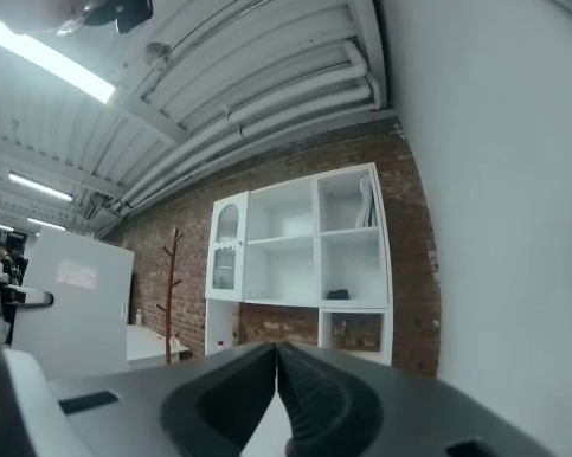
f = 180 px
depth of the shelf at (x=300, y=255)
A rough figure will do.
About 1073mm.
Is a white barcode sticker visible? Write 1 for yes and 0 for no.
0
